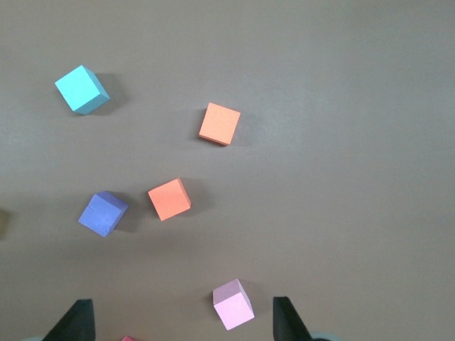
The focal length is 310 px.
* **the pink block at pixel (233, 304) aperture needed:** 67 millimeters
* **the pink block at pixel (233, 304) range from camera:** 583 millimeters
